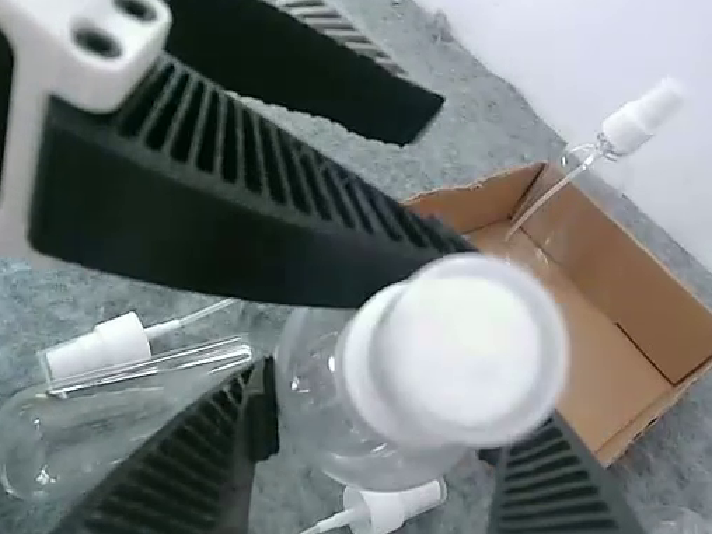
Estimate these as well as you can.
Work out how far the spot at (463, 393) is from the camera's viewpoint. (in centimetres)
About 6.7 cm
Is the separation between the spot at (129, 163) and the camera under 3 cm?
No
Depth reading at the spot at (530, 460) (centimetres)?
About 9.7 cm
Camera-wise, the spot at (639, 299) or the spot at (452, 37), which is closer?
The spot at (639, 299)
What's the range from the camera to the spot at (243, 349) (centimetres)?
About 30.5 cm
